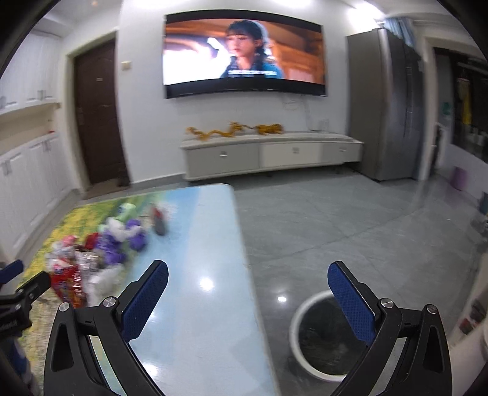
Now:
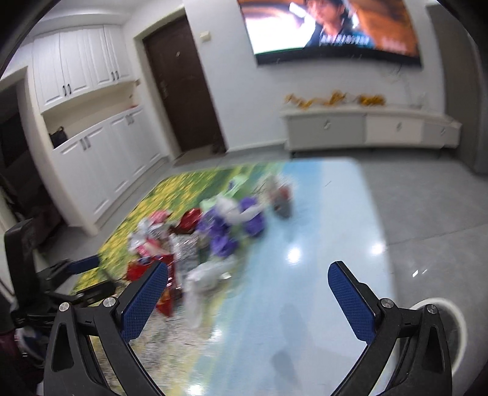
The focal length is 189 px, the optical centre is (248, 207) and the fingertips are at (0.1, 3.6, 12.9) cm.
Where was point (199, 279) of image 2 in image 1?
[98, 283]
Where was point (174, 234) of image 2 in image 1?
[79, 252]
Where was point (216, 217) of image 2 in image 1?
[108, 235]
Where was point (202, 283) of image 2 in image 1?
[100, 286]
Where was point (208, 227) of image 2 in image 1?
[103, 244]
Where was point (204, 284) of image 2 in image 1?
[102, 288]
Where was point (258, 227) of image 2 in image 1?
[139, 242]
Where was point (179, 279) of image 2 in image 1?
[85, 284]
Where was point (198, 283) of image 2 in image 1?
[98, 286]
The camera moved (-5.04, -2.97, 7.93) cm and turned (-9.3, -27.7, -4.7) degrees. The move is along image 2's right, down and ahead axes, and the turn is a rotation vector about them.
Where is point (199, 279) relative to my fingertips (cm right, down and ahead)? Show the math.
Same point in image 1: (98, 283)
Lens distortion: too large to triangulate
Depth by eye: about 20.7 cm
Right of the camera: about -5.7 cm
Down from the camera: about 8.4 cm
Offset = (right, down, depth) - fingertips = (-5.7, 8.4, 20.7) - (0.1, 3.6, 12.9) = (-5.8, 4.8, 7.8) cm
Between the fingers? no
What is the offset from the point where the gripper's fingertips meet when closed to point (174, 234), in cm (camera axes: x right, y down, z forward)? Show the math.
Same point in image 1: (79, 252)
Lens distortion: too large to triangulate
Depth by eye: about 27.3 cm
Right of the camera: about -11.3 cm
Down from the camera: about 4.1 cm
Offset = (right, down, depth) - fingertips = (-11.3, 4.1, 27.3) - (0.1, 3.6, 12.9) = (-11.4, 0.5, 14.4) cm
Between the fingers? no
